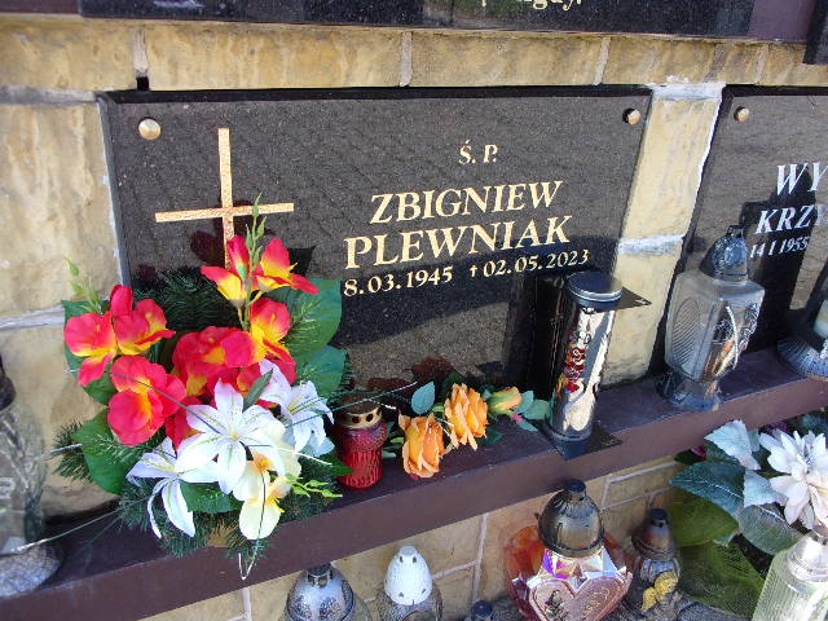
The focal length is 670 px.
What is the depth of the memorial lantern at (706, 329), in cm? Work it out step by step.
Edges: (735, 226), (688, 410)
Actual size ~ 31.5 cm
Size in pixels = sqrt((735 - 688)**2 + (410 - 226)**2) = 190 px
Depth = focal length * actual size / size in pixels = 670 * 31.5 / 190 = 111.1 cm
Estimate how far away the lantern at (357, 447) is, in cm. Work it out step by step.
Edges: (360, 392), (360, 490)
Actual size ~ 13.1 cm
Size in pixels = 490 - 392 = 98 px
Depth = focal length * actual size / size in pixels = 670 * 13.1 / 98 = 89.6 cm
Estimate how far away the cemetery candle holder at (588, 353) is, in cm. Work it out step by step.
Edges: (609, 272), (570, 459)
Actual size ~ 24.8 cm
Size in pixels = sqrt((609 - 570)**2 + (459 - 272)**2) = 191 px
Depth = focal length * actual size / size in pixels = 670 * 24.8 / 191 = 87.0 cm
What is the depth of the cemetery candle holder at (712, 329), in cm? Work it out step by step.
Edges: (735, 226), (689, 409)
Actual size ~ 31.5 cm
Size in pixels = sqrt((735 - 689)**2 + (409 - 226)**2) = 189 px
Depth = focal length * actual size / size in pixels = 670 * 31.5 / 189 = 111.7 cm
